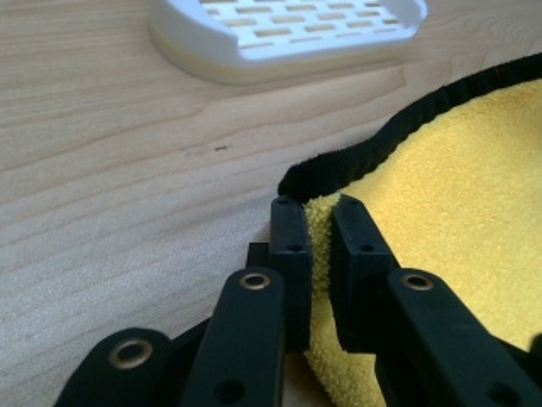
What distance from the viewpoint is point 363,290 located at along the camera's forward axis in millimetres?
75

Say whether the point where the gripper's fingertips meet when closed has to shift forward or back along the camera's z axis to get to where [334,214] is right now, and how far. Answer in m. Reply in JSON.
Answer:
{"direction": "back", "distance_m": 0.023}

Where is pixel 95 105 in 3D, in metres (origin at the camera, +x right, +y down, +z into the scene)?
(-0.066, -0.037, 0.139)

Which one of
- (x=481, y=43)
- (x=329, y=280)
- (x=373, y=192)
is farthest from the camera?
(x=481, y=43)

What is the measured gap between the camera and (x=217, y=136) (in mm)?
148

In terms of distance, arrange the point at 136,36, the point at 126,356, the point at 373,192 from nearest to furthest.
the point at 126,356, the point at 373,192, the point at 136,36

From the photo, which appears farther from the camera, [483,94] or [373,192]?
[483,94]

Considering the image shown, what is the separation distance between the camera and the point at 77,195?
117mm

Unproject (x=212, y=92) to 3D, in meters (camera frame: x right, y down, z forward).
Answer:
(-0.025, -0.048, 0.161)

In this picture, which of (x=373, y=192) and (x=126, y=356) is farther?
(x=373, y=192)

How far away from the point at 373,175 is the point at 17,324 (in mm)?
108

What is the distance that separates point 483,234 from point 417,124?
0.046 meters

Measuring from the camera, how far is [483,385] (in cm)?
4.6

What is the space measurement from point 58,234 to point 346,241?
0.084 m

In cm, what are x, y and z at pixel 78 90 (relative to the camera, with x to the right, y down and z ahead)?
(-7.3, -4.3, 14.0)

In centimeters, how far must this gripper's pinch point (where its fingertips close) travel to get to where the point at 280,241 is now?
3.6

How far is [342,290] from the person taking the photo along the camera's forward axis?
7.9 cm

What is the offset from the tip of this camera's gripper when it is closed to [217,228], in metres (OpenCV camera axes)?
(-0.030, 0.001, 0.012)

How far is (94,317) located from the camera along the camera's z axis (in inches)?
3.91

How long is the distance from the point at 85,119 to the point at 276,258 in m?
0.099

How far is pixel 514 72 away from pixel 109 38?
0.170m

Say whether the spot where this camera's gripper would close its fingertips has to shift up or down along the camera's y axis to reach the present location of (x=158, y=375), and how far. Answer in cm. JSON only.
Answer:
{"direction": "down", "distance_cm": 1.8}

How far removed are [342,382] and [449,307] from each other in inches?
1.32

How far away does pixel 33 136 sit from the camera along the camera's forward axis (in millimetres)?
124

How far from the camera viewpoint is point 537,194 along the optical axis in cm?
14.6

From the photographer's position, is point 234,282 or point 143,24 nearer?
point 234,282

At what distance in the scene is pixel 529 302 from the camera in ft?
0.381
